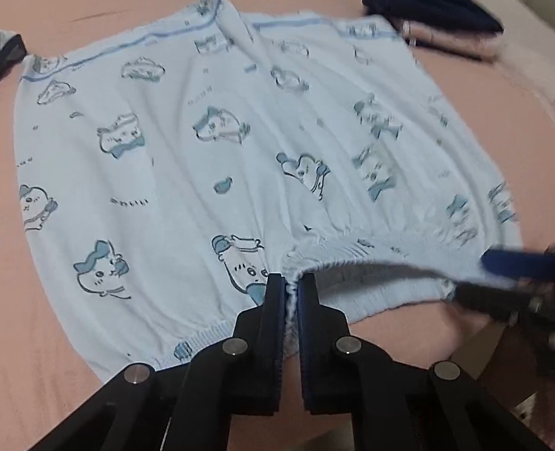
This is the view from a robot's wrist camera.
Compared with the spot at pixel column 447, row 298, the spot at pixel column 405, row 187 is farther from the lens by 0.031 meters.
The distance from the camera to the spot at pixel column 59, row 158 comes out to 0.178 meters.
The range from the camera to the spot at pixel column 153, row 315 is 0.138 meters.
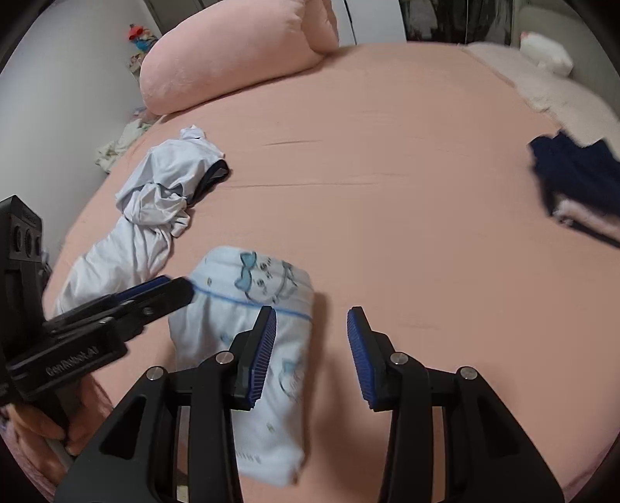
Compared with the spot at pixel column 360, row 286, the spot at pixel column 201, row 75 is farther from the lens by 0.392 meters.
The distance from the camera to the spot at pixel column 194, row 350 comes out to 0.155 meters.
The range from the camera to the spot at pixel column 312, row 280 is 0.214 meters.
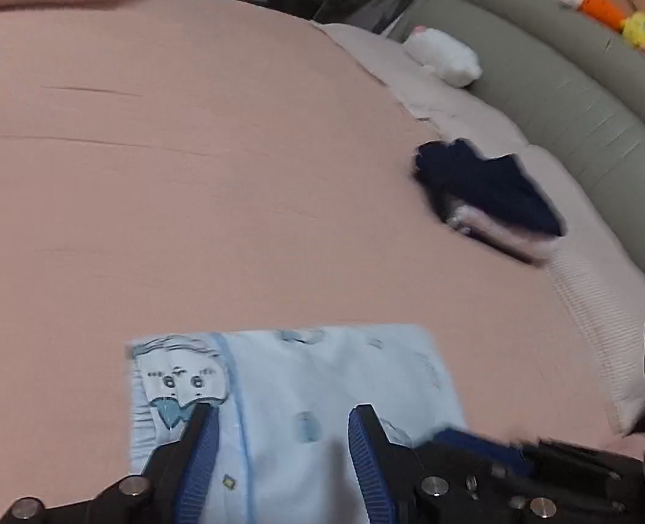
Compared with the spot at pixel column 157, row 148, the spot at pixel column 170, row 56 is farther from the lens by 0.154 meters.
The distance from the camera to the spot at pixel column 290, row 472 comes out to 0.133 meters.
The range from the camera to the spot at pixel column 390, row 82 is 0.794 meters.
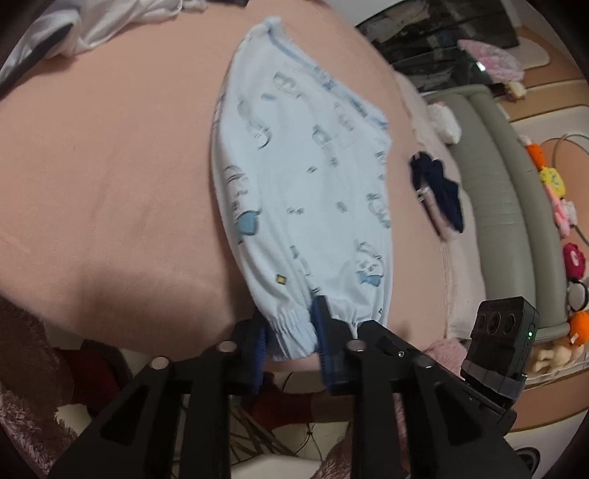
The distance from the camera to the spot at pixel column 270, row 310 comes out to 0.097 meters.
The range from the camera to the spot at pixel column 301, row 290 is 0.108 meters.
